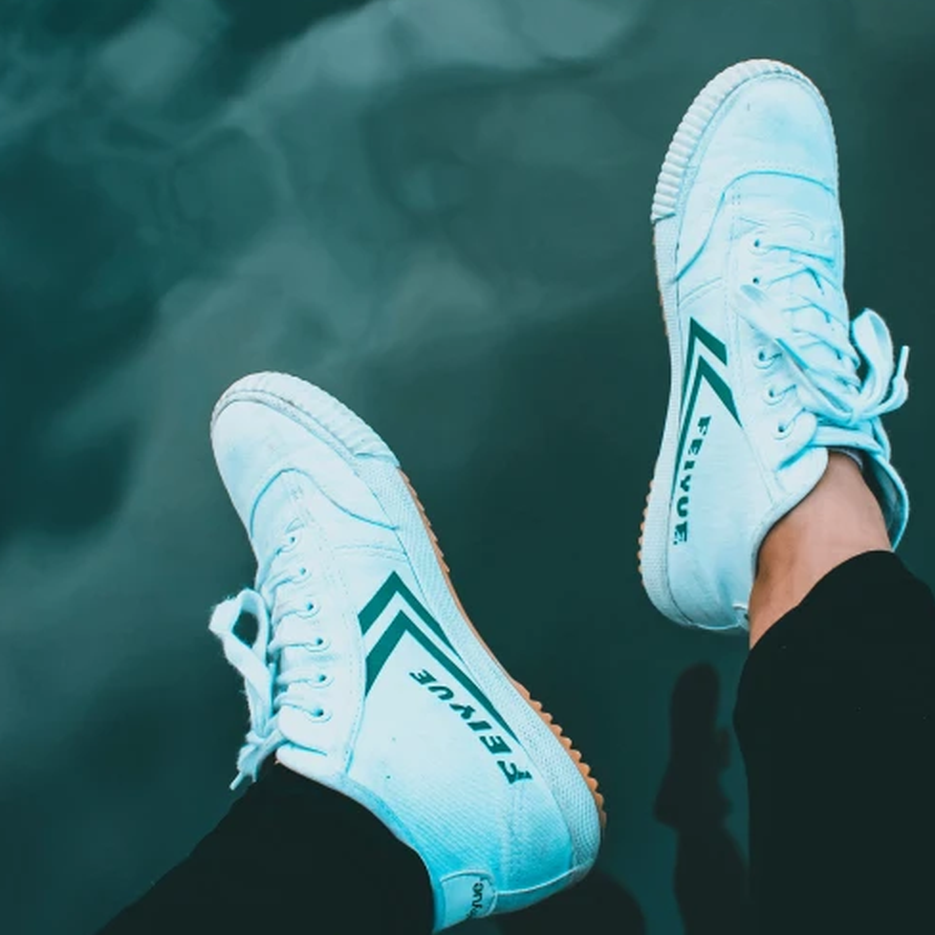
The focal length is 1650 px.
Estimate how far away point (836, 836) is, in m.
0.51
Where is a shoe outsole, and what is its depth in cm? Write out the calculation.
Position in the image: (670, 209)
Endpoints: (654, 603), (723, 71)
Span in the image = sqrt((723 - 654)^2 + (603 - 71)^2) = 536 px
Actual span: about 22.9 cm
Distance = focal length * actual span / span in the image = 1650 * 22.9 / 536 = 70.5 cm
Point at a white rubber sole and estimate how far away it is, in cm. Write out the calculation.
Position in the image: (670, 303)
Endpoints: (651, 601), (716, 77)
Span in the image = sqrt((716 - 651)^2 + (601 - 77)^2) = 528 px
Actual span: about 22.5 cm
Distance = focal length * actual span / span in the image = 1650 * 22.5 / 528 = 70.3 cm
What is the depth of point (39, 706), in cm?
68.7
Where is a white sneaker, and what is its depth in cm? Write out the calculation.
Position in the image: (754, 341)
Endpoints: (739, 631), (769, 62)
Span in the image = sqrt((769 - 739)^2 + (631 - 62)^2) = 570 px
Actual span: about 23.5 cm
Distance = focal length * actual span / span in the image = 1650 * 23.5 / 570 = 68.0 cm
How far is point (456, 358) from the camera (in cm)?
72.7
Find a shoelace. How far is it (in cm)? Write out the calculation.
Position in the image: (270, 651)
Endpoints: (253, 781), (291, 526)
Span in the image = sqrt((291 - 253)^2 + (781 - 526)^2) = 258 px
Actual span: about 10.0 cm
Distance = focal length * actual span / span in the image = 1650 * 10.0 / 258 = 64.0 cm
